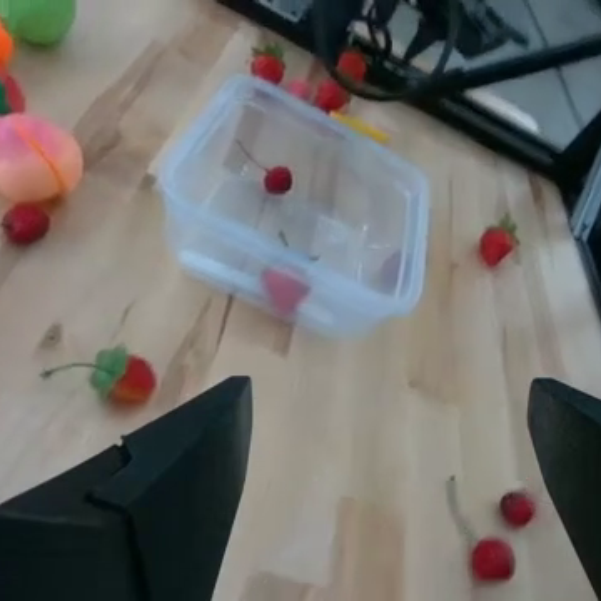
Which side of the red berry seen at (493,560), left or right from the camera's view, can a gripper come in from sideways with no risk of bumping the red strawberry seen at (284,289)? right
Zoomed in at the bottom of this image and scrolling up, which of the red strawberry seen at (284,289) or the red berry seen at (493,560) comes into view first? the red berry
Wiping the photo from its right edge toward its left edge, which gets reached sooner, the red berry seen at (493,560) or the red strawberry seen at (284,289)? the red berry
